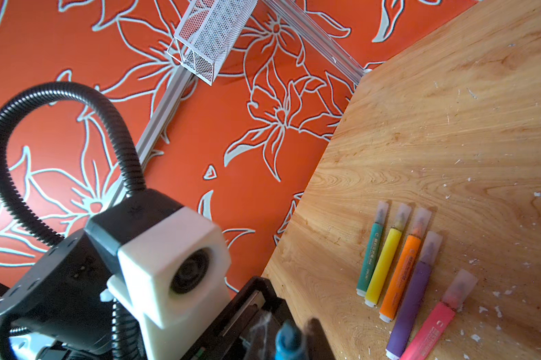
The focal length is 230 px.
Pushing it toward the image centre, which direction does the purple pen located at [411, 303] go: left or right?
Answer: left
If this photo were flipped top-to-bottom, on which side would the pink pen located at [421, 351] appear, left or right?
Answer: right
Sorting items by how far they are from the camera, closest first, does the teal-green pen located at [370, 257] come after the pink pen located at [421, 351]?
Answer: yes
